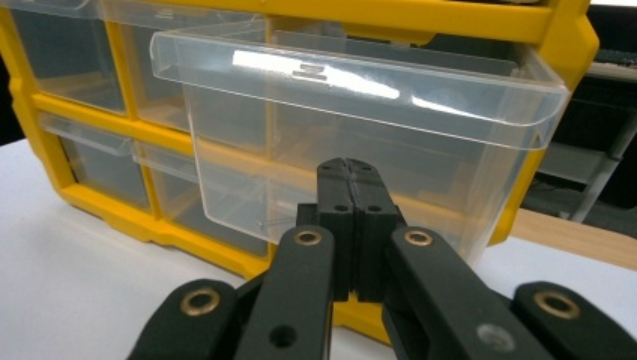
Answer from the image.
In terms of depth, which comes first from the camera: the spot at (99, 266) or the spot at (511, 21)? Answer: the spot at (511, 21)
distance from camera to the spot at (17, 56)? Answer in mm. Answer: 265 mm
Of the two, the spot at (147, 222) and the spot at (553, 149), which is closest to the camera? Answer: the spot at (147, 222)
What's the camera depth reading for the spot at (65, 203)? Answer in mm. Answer: 345 mm
How far does the spot at (36, 257) lie from the point of view of this shot? Answer in mm. Answer: 282 mm
